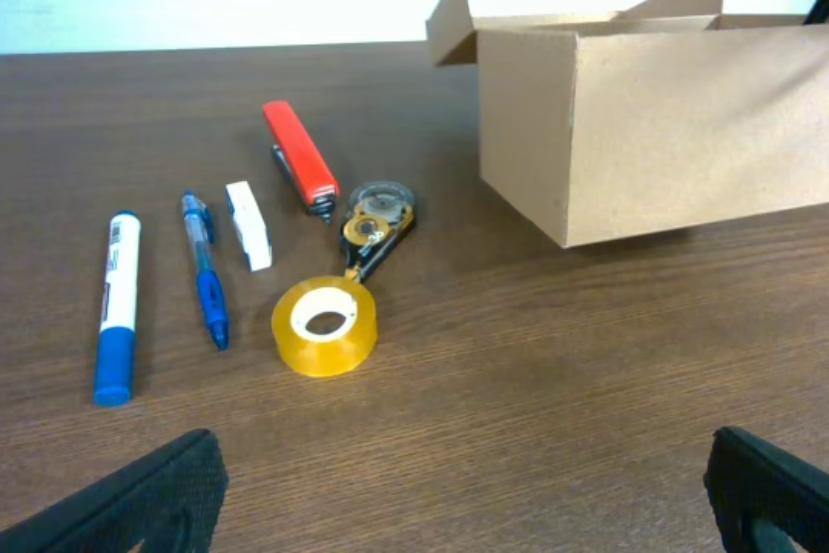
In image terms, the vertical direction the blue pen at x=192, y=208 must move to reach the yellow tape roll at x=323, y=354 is down.
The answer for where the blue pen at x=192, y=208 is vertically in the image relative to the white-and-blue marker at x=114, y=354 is up.
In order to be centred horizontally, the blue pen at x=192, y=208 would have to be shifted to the right.
